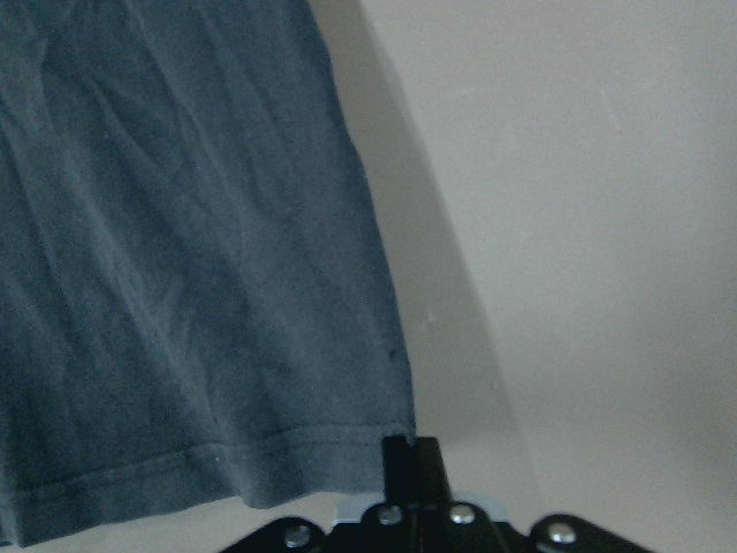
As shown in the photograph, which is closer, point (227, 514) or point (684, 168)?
point (684, 168)

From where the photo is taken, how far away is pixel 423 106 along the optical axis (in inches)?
7.63

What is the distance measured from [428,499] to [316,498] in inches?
4.17

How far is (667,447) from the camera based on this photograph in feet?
0.616

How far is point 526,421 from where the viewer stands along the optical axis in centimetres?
19.4

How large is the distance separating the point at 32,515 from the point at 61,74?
0.172 m

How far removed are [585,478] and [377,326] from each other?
0.307 ft

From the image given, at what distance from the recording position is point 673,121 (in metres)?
0.183

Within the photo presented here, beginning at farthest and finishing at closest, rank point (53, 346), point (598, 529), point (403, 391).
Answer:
point (53, 346)
point (403, 391)
point (598, 529)

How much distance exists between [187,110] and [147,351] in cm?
9.3

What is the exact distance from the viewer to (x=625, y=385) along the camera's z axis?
7.42 inches

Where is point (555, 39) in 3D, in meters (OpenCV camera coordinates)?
(0.065, -0.083, 0.187)

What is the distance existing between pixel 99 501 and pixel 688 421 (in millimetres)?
225

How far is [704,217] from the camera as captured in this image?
18.1 centimetres

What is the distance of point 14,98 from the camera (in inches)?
7.91

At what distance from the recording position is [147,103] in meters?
0.200

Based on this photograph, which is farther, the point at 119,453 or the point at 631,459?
the point at 119,453

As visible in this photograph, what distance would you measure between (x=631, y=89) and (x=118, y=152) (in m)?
0.187

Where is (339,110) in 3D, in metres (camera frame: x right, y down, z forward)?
(-0.011, -0.058, 0.189)

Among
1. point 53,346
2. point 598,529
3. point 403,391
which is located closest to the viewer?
point 598,529

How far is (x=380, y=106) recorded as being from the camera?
196 mm

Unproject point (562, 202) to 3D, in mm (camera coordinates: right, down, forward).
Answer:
(68, -26, 189)
